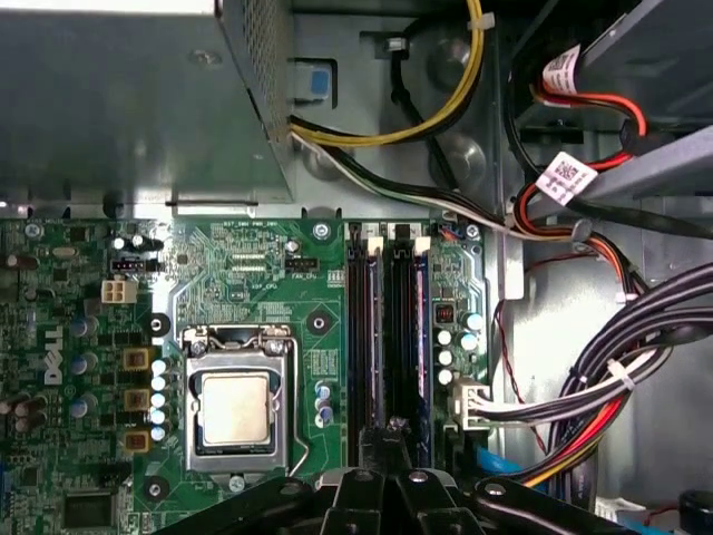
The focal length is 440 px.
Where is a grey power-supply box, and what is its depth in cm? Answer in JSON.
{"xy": [111, 101], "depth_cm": 10.1}
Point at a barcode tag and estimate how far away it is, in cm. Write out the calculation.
Pixel: (567, 175)
Edges: (548, 165), (581, 191)
Size in the image = sqrt((581 - 548)**2 + (191 - 165)**2) = 42 px
Physical size ~ 1.4 cm
Depth = focal length * physical size / size in the image = 440 * 1.4 / 42 = 14.7 cm
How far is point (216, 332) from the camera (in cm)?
20.4
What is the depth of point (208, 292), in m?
0.206
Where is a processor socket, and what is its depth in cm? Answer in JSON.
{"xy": [237, 408], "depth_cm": 19.9}
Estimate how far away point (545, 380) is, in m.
0.230
